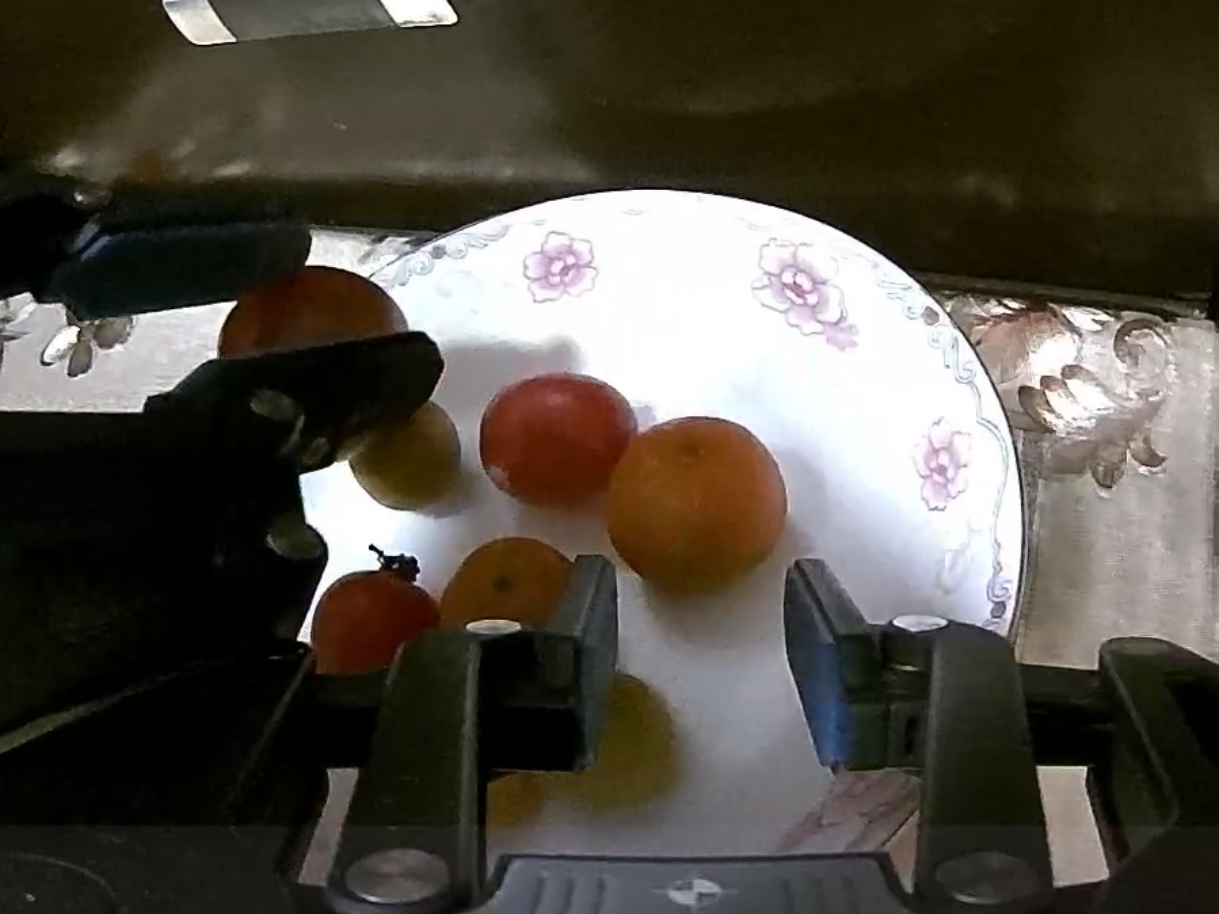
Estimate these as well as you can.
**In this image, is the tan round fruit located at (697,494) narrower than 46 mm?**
Yes.

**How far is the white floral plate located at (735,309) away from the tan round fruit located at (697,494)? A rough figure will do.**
59 mm.

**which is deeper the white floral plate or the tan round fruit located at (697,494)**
The white floral plate.

